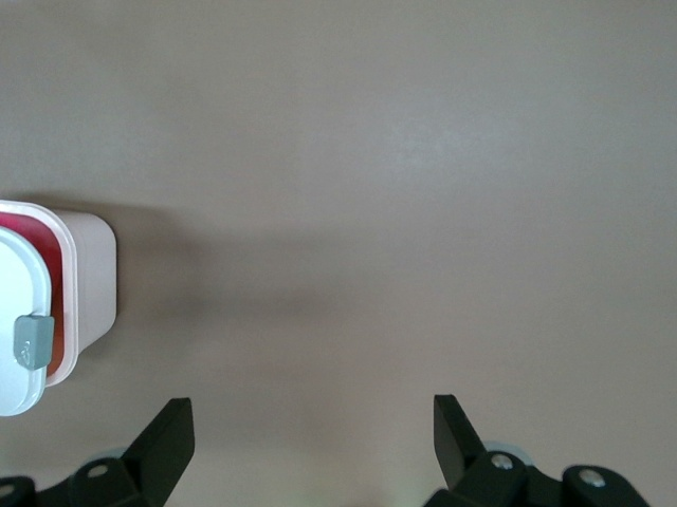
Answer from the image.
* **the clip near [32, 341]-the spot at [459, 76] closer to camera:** clip near [32, 341]
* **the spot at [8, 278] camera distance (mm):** 471
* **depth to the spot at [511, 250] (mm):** 603
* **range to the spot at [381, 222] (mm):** 606
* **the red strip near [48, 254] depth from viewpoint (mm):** 482
